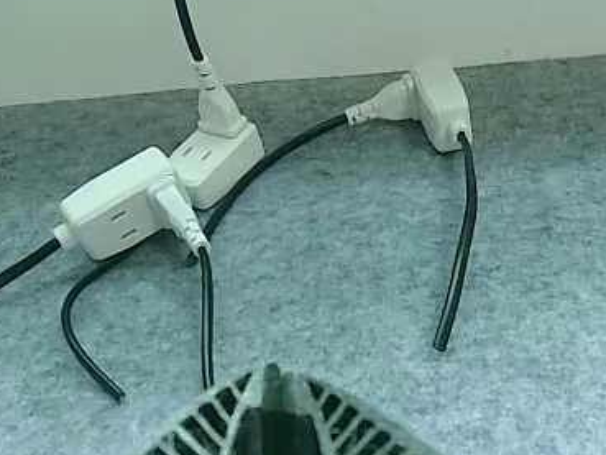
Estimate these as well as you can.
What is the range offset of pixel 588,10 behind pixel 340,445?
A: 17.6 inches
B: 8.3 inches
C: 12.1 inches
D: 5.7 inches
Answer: C
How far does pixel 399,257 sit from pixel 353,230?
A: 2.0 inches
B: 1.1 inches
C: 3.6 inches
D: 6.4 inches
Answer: B
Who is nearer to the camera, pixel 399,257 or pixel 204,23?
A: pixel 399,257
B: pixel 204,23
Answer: A
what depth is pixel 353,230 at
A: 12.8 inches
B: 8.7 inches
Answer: A
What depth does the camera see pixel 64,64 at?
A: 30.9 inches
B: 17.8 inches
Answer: B
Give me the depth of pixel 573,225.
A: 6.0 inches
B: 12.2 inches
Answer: B
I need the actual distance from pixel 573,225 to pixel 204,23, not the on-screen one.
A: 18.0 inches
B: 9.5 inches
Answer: B
